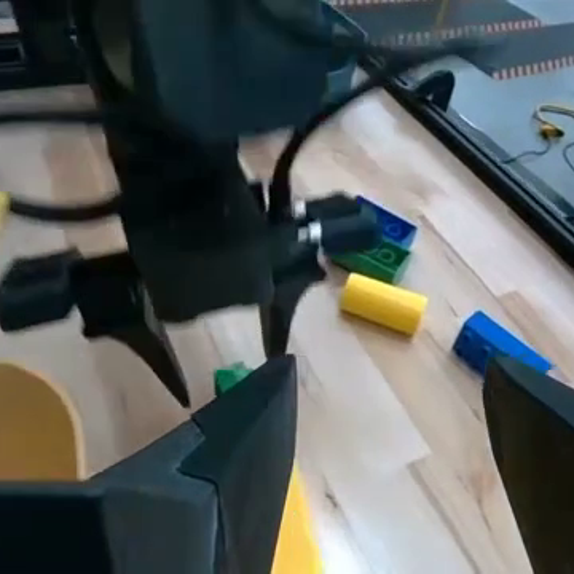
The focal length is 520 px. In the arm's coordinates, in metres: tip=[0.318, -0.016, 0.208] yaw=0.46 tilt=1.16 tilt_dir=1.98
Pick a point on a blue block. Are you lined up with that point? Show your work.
Blue block: pixel (485, 340)
Where the gripper would land if it went straight down: below the image
Error right in the image ~ 0.113 m
Error up in the image ~ 0.169 m
Image right, in the arm's axes = (cos(yaw), sin(yaw)) = (cos(0.46), sin(0.46)) = (0.896, 0.444)
Image up, in the arm's axes = (-sin(yaw), cos(yaw)) = (-0.444, 0.896)
Move = error right * image right + error up * image up = 0.113 * (0.896, 0.444) + 0.169 * (-0.444, 0.896) = (0.026, 0.202) m
New position = tip + move = (0.318, -0.016) + (0.026, 0.202) = (0.344, 0.186) m
Length of the move = sqrt(0.026**2 + 0.202**2) = 0.204 m
Lined up (within 0.02 m)? 0.204 >= 0.02, so no
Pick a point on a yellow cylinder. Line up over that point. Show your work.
Yellow cylinder: pixel (389, 305)
Where the gripper would land if it went straight down: below the image
Error right in the image ~ 0.048 m
Error up in the image ~ 0.200 m
Image right, in the arm's axes = (cos(yaw), sin(yaw)) = (cos(0.46), sin(0.46)) = (0.896, 0.444)
Image up, in the arm's axes = (-sin(yaw), cos(yaw)) = (-0.444, 0.896)
Move = error right * image right + error up * image up = 0.048 * (0.896, 0.444) + 0.200 * (-0.444, 0.896) = (-0.046, 0.201) m
New position = tip + move = (0.318, -0.016) + (-0.046, 0.201) = (0.272, 0.185) m
Length of the move = sqrt((-0.046)**2 + 0.201**2) = 0.206 m
Lined up before moving (within 0.02 m)? 0.206 >= 0.02, so no
